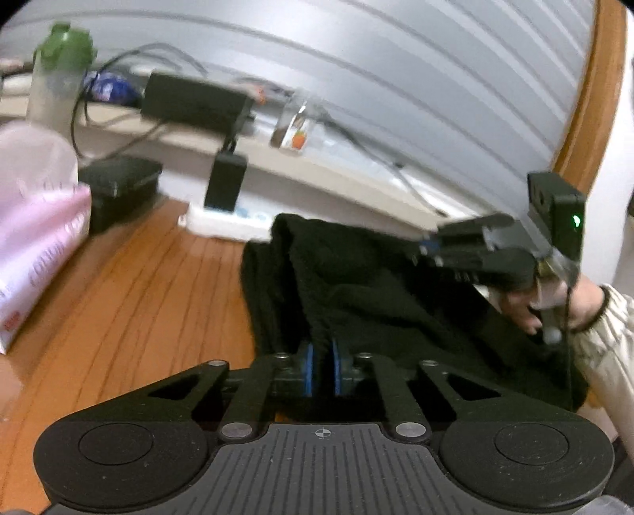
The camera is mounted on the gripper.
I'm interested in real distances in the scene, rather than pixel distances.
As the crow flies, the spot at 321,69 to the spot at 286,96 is 8.1 centimeters.
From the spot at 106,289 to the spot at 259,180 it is 26.7 centimeters.
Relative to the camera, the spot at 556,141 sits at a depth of 51.6 centimeters.
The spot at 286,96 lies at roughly 38.7 centimeters from the camera.
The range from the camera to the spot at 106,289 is 18.9 centimeters.
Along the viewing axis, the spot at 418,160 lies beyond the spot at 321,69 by 10.7 centimeters.
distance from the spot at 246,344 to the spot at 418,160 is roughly 45.1 centimeters
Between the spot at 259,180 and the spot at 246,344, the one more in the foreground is the spot at 246,344.
